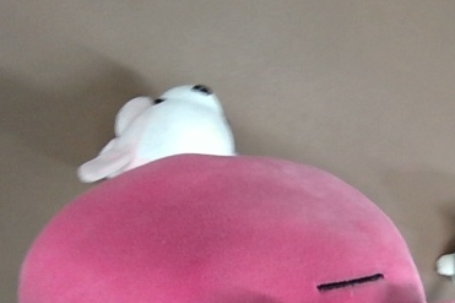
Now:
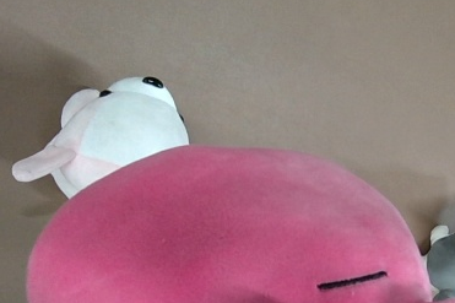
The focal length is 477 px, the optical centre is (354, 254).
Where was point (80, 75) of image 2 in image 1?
[134, 84]
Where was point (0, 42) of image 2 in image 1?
[66, 57]
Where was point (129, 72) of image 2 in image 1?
[179, 81]
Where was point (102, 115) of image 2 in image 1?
[156, 121]
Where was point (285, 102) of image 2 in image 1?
[318, 106]
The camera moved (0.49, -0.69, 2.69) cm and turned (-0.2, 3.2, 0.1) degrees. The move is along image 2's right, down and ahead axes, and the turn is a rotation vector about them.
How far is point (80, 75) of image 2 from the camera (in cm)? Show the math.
Same point in image 1: (134, 84)
Lens distortion: small
With the camera's turn undone = (134, 84) rotated by (0.2, -3.2, -0.1) degrees = (100, 78)
Parallax in x = 100 - 80 = 20 px
Pixels from centre = 100 - 354 = -254 px
Depth = (focal length × move right - pixels from centre × move ahead) / parallax = (477 × 0.49 - (-254) × 2.69) / 20 = (233.73 - (-683.26)) / 20 = 916.99 / 20 = 45.8 cm
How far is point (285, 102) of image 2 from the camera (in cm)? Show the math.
Same point in image 1: (318, 106)
Lens distortion: small
With the camera's turn undone = (318, 106) rotated by (0.2, -3.2, -0.1) degrees = (291, 103)
Parallax in x = 291 - 285 = 6 px, too small to triangulate
Estimated depth ≈ 60.5 cm
